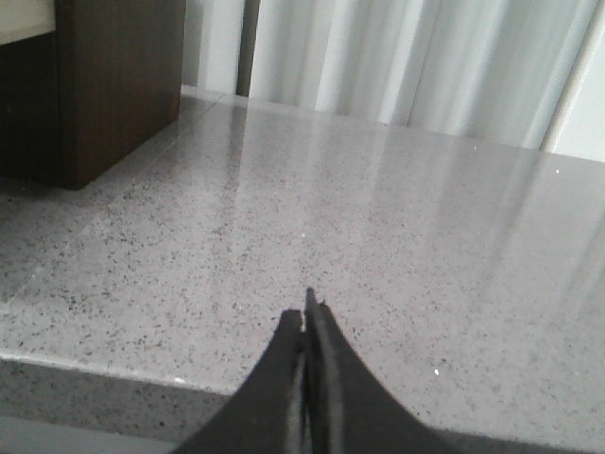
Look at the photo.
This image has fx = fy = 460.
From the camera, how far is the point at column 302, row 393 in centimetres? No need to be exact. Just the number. 9
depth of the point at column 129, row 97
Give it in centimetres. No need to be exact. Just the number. 42
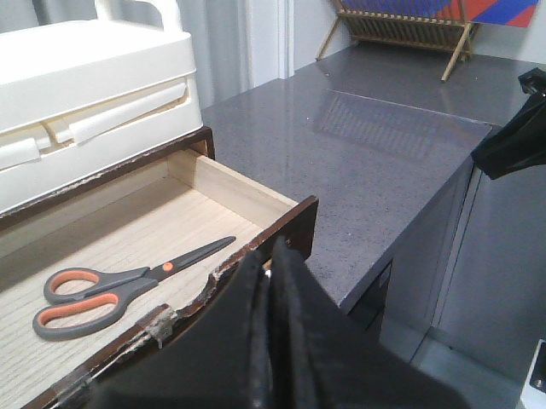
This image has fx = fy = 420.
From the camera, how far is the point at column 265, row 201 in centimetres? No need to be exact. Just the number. 45
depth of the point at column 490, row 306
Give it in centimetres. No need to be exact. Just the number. 122
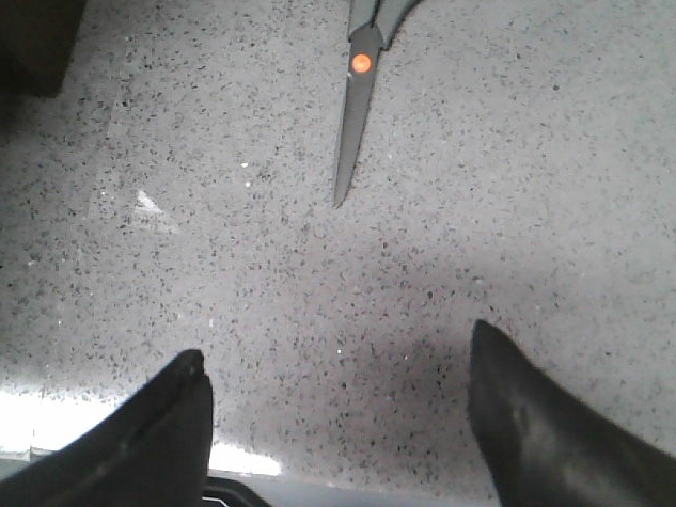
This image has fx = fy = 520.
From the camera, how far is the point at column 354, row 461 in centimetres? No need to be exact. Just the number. 24
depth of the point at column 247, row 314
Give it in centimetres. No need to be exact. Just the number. 25
